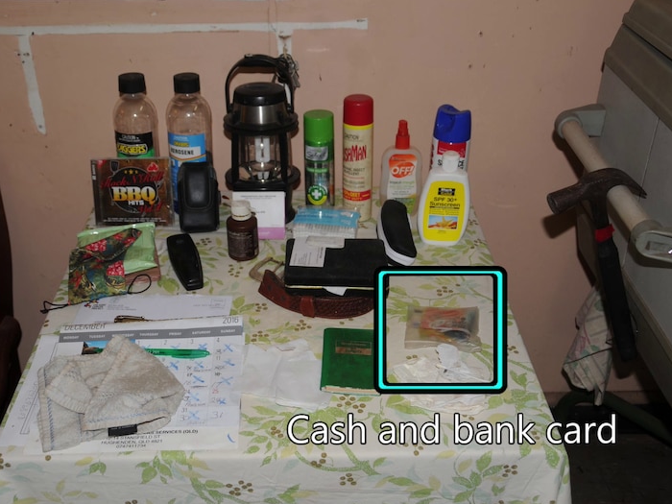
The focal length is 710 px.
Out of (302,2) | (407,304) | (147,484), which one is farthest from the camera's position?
(302,2)

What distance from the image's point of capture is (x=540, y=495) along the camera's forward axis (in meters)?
0.90

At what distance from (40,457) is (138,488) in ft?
0.40

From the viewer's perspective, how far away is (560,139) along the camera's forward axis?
1.56 meters

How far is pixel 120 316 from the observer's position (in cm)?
109

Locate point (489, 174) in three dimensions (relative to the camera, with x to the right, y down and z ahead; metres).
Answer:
(0.34, -0.17, 1.60)

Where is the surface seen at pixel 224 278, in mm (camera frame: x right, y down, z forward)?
(-187, 45, 1187)

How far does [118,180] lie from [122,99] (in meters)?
0.23

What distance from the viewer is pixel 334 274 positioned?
3.57 ft

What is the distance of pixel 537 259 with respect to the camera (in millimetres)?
1720

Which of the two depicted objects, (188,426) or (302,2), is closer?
(188,426)

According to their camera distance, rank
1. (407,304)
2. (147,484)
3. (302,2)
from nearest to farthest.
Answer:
(147,484) → (407,304) → (302,2)

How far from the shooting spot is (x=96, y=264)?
3.76 ft

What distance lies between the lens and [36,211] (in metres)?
1.58

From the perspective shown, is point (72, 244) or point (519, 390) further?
point (72, 244)

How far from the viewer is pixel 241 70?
1.43 m

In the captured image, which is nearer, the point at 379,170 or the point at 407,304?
the point at 407,304

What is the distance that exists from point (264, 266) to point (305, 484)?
1.45 ft

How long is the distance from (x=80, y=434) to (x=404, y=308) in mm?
511

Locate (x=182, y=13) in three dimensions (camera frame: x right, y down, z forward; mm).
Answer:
(-298, -463, 1374)

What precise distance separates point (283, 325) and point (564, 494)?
0.44 metres

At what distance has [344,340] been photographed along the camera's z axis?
1.04m

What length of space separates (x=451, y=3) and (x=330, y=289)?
0.67 meters
